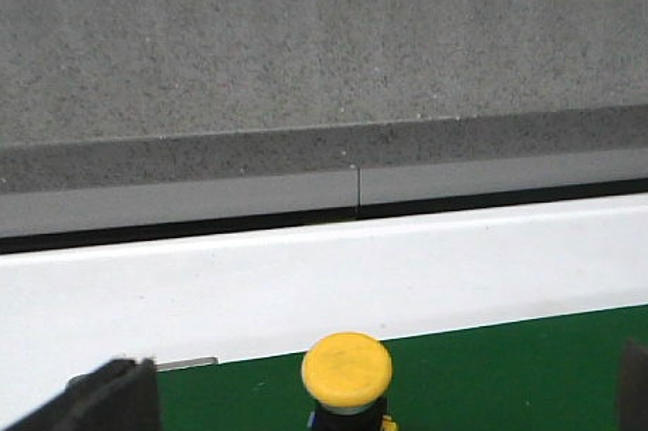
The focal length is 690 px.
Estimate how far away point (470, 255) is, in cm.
55.1
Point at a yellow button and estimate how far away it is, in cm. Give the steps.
Position in the image: (348, 369)
Endpoints: (302, 369), (392, 369)
Apparent size = 392 − 302 = 90 px
True size ≈ 3.7 cm
Depth = focal length × true size / apparent size = 690 × 3.7 / 90 = 28.4 cm
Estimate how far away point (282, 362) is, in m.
0.382
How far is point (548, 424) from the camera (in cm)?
35.5
